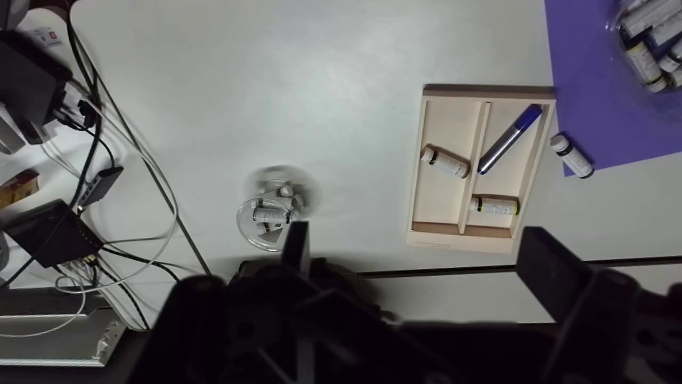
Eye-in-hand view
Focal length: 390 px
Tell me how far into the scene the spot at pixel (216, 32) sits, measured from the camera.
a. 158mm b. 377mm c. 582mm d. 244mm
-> c
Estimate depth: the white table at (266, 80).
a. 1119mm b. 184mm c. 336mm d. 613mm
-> d
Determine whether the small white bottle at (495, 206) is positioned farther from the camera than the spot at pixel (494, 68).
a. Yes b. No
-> a
